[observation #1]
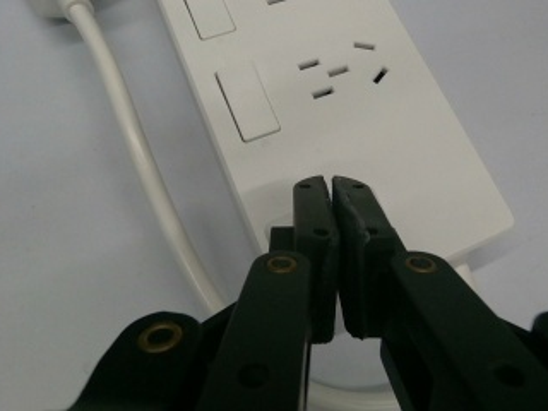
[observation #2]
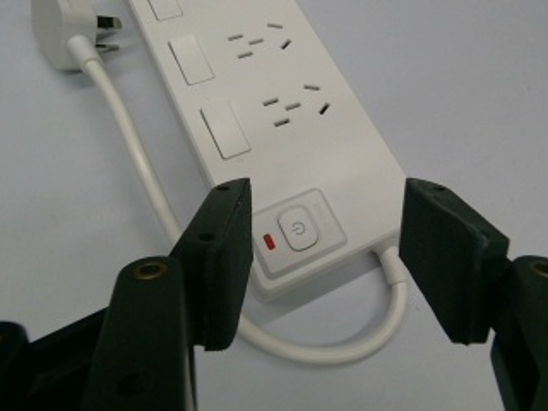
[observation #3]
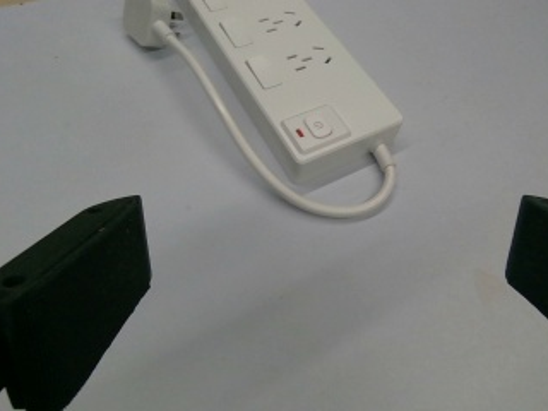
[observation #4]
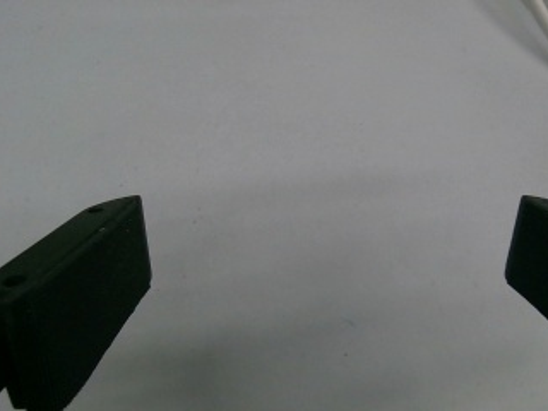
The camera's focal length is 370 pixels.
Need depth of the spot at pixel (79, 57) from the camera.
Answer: Around 18.0 centimetres
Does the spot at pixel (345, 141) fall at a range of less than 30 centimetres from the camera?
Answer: Yep
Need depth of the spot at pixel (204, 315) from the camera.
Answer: Around 12.7 centimetres
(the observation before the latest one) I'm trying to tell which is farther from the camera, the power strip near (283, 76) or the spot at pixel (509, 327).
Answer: The power strip near (283, 76)
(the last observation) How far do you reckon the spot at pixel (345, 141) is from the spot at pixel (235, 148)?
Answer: Around 4.9 centimetres
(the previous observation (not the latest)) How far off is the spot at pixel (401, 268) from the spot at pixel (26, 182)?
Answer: Around 23.5 centimetres
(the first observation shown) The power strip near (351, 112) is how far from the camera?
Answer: Around 13.1 centimetres
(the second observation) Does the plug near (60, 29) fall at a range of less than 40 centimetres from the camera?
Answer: Yep
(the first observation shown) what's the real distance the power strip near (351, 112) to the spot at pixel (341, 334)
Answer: Around 8.0 centimetres
